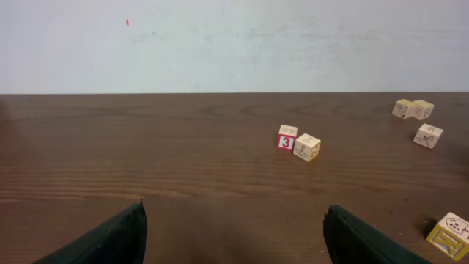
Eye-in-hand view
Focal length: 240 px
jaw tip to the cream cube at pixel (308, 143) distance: 30.1 cm
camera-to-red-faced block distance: 39.9 cm
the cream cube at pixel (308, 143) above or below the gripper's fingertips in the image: above
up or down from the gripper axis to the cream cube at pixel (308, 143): down
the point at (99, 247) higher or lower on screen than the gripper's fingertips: lower
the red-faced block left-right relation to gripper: right
